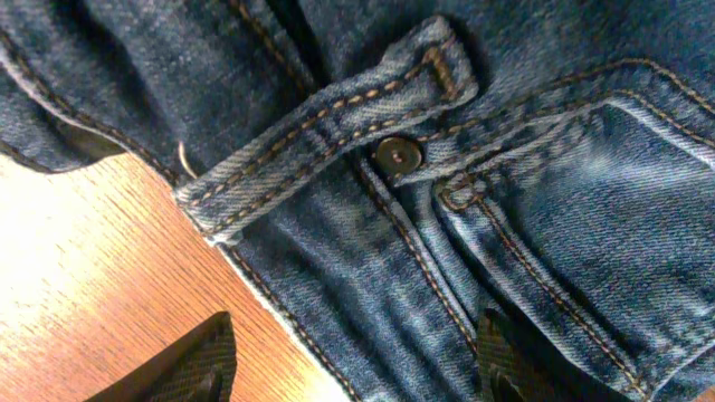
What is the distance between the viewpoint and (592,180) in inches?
3.86

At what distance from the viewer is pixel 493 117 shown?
0.09 metres

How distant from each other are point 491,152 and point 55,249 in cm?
14.6

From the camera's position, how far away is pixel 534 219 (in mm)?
102

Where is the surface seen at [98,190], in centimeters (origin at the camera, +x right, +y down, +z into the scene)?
(-8.5, -0.4, 11.7)

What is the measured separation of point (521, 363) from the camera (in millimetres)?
71

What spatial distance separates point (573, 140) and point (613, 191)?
0.02 m

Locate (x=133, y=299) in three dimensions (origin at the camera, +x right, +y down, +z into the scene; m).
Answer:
(-0.080, 0.035, 0.127)

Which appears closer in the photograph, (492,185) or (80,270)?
(492,185)

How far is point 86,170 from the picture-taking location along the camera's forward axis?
116mm

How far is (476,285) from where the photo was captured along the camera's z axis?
0.10 meters

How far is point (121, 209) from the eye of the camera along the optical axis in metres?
0.12

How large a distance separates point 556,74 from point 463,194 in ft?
0.12

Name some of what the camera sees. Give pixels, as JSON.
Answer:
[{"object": "metal button", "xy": [397, 154]}]

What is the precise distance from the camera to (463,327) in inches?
4.22

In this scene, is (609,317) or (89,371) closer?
(609,317)

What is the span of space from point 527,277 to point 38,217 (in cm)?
15.9
